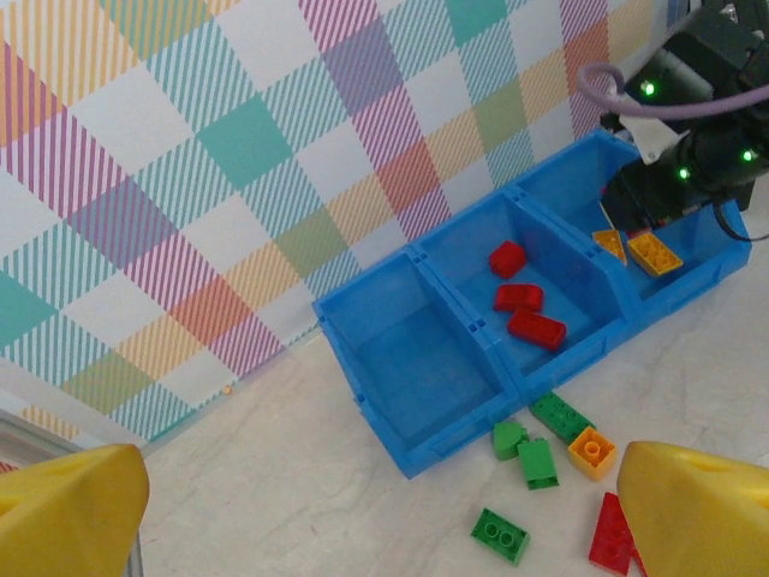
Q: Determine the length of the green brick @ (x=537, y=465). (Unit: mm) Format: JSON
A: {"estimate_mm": 46}
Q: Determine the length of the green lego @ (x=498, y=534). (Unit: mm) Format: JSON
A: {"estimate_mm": 50}
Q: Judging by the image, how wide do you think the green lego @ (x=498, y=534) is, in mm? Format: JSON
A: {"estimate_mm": 30}
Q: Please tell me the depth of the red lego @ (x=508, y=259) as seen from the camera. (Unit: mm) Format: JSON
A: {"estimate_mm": 653}
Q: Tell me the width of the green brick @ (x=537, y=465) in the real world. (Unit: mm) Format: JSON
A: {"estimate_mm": 31}
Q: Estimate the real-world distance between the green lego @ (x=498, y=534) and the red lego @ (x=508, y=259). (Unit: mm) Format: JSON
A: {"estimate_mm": 347}
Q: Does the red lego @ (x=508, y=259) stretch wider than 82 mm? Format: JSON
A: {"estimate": false}
